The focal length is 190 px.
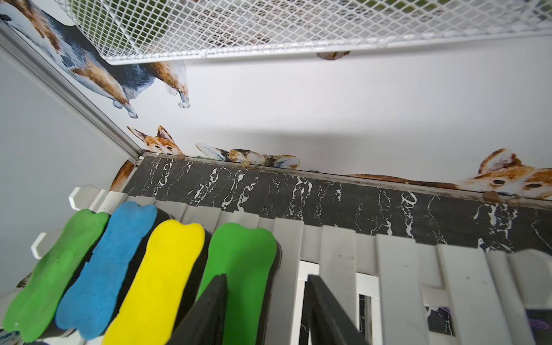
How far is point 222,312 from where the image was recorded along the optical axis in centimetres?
7.4

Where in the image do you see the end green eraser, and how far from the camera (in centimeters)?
(239, 262), 10.2 centimeters

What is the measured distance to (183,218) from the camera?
0.488 ft

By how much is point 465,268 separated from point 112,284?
0.633 ft

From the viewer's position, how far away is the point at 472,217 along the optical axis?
1.162ft

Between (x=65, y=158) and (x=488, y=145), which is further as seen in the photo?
(x=65, y=158)

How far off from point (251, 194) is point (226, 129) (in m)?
0.157

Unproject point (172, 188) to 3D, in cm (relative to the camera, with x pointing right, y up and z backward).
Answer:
(-26.5, -3.5, -53.9)

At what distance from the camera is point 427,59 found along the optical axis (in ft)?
0.800

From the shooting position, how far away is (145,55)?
180 mm

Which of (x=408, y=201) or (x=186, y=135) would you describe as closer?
(x=408, y=201)

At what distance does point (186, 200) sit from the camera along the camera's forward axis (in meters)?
0.508

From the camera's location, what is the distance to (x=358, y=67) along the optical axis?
272 millimetres

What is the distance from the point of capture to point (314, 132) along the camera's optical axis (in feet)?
1.288

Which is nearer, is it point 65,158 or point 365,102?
point 365,102

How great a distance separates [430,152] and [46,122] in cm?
82.2

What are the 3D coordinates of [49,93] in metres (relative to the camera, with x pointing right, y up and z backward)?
(-0.502, 0.174, -0.443)

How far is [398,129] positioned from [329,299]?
0.350 m
